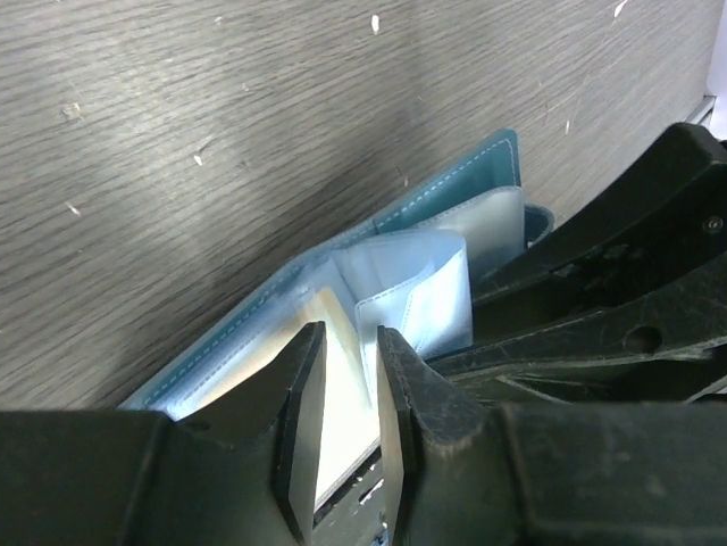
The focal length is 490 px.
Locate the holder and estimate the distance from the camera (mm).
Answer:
[444,216], 168 mm

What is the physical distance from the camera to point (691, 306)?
13.0 centimetres

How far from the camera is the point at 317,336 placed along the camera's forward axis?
0.133 metres

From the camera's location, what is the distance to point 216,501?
4.7 cm

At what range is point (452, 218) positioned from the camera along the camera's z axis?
16.8 centimetres

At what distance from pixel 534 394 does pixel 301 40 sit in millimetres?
135

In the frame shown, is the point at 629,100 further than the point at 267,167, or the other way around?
the point at 629,100

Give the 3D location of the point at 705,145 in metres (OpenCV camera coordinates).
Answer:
(0.100, -0.038, 0.144)

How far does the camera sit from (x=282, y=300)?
156 millimetres

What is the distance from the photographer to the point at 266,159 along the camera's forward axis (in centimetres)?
15.3

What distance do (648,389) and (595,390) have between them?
0.052 ft

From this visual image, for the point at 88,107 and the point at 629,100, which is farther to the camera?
the point at 629,100

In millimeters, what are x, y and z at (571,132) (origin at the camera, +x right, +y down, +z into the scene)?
(134, -90, 317)

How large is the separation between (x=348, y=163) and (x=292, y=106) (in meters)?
0.032

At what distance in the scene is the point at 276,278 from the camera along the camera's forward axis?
0.513 ft

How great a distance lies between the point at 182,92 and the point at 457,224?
9.5 cm

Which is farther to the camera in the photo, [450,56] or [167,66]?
[450,56]

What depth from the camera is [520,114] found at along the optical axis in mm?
261

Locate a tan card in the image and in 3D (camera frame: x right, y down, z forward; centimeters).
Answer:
(341,410), at (-1.0, 6.0, 21.6)
